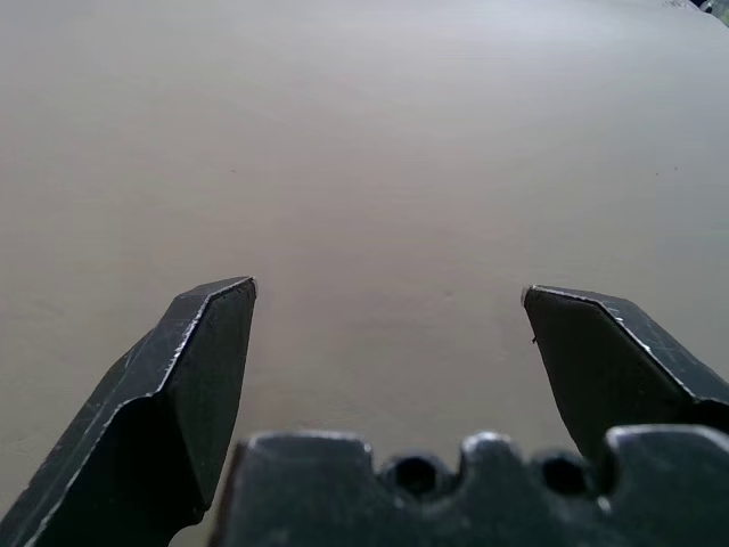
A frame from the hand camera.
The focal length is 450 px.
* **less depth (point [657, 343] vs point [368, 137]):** Point [657, 343]
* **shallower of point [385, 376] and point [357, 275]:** Point [385, 376]
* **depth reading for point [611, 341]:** 0.072m
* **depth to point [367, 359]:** 0.120m
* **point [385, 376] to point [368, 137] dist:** 0.103m
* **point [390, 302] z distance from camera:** 0.133m
